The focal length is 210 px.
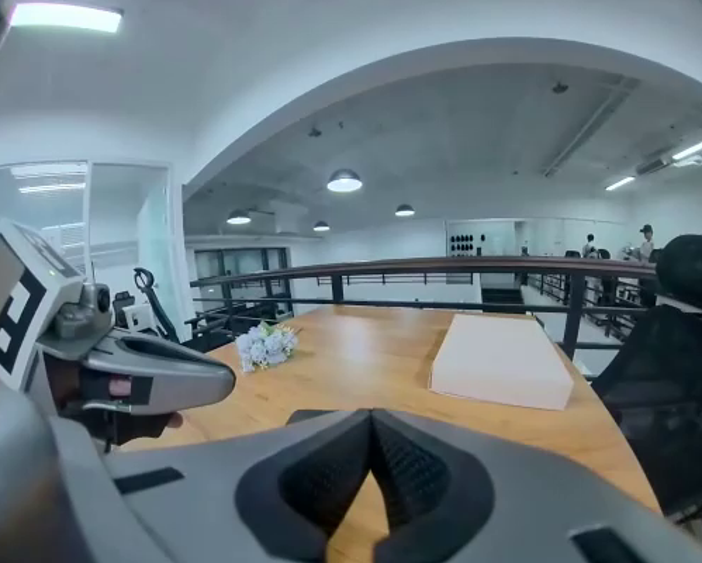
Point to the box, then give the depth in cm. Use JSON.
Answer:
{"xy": [502, 358], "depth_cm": 31.4}

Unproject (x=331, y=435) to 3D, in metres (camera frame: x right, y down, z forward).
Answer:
(-0.009, 0.062, 0.073)

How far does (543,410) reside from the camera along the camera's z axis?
0.223m

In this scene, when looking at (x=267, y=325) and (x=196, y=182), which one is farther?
(x=196, y=182)

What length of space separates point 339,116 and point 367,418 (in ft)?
12.186

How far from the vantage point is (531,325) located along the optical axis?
42.9 cm

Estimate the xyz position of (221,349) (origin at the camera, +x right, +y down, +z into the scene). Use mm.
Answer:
(-425, 212, 616)

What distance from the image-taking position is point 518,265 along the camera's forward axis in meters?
0.772

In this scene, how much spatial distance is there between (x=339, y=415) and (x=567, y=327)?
1.204 metres

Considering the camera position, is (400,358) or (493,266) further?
(493,266)

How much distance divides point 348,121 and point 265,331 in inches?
140.21

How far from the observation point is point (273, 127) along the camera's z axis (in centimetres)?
148.4

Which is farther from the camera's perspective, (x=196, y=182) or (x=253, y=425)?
(x=196, y=182)

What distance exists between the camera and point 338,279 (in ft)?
4.246

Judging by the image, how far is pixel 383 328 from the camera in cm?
70.9

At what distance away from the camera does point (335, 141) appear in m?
3.401

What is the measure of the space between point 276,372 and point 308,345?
0.525 feet

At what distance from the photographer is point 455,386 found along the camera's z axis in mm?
310
